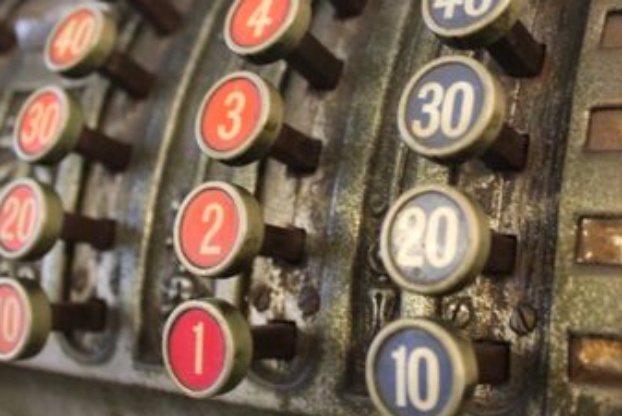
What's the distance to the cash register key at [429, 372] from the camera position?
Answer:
about 245 millimeters
